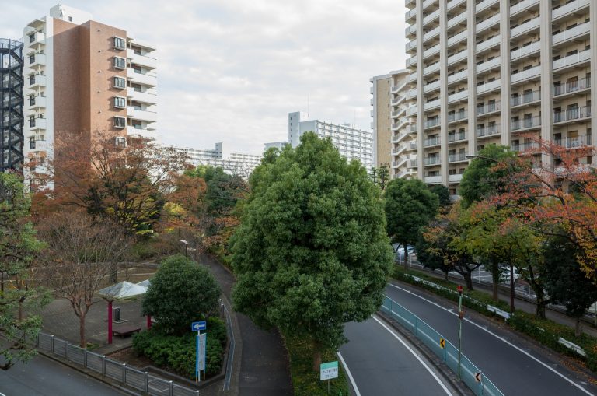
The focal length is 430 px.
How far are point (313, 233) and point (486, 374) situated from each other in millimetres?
9429

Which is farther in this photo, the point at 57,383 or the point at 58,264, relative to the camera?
the point at 58,264

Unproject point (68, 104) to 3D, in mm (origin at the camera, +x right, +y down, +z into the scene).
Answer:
(-26474, -10715, 49531)

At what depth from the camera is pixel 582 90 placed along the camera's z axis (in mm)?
35125

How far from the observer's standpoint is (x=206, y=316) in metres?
19.5

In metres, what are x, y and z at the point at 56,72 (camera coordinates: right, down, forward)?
(-27.36, -14.14, 48.72)

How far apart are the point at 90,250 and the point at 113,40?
1434 inches

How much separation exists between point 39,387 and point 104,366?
216cm

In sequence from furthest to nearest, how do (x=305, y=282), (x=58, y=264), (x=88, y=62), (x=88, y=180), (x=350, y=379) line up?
(x=88, y=62), (x=88, y=180), (x=58, y=264), (x=350, y=379), (x=305, y=282)

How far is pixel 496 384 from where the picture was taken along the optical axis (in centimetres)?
1609

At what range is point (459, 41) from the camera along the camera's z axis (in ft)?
157

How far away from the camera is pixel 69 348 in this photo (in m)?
17.8

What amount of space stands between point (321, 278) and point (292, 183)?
127 inches

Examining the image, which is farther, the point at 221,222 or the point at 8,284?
the point at 221,222

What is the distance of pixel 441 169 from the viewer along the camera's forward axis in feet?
169

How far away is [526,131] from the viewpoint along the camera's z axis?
40.6 meters

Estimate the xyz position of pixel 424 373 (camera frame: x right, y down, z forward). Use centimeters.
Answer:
(494, 688, 1695)

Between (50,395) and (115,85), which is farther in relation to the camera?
(115,85)

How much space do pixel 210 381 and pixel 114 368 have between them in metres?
3.64

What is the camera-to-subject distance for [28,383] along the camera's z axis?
15.6m

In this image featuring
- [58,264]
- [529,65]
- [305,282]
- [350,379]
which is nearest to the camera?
[305,282]

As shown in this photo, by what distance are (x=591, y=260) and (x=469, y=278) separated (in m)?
13.5

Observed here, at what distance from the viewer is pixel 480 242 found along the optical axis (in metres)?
24.0
